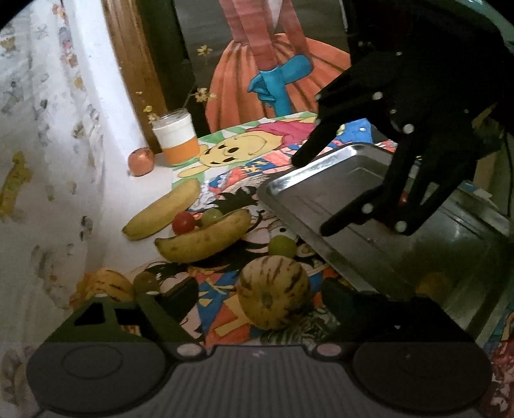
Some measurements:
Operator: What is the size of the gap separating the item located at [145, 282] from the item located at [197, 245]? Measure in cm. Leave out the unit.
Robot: 2.5
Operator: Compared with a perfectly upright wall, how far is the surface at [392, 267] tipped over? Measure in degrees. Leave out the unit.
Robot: 89
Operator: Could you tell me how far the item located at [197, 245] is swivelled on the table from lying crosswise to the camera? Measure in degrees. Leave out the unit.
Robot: 16
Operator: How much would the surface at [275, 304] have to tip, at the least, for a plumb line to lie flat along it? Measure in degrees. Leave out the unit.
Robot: 42
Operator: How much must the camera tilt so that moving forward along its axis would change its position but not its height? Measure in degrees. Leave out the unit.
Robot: 35
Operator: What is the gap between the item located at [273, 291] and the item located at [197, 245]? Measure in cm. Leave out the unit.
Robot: 7.4
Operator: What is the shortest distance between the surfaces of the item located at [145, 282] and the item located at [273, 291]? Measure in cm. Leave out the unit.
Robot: 9.6
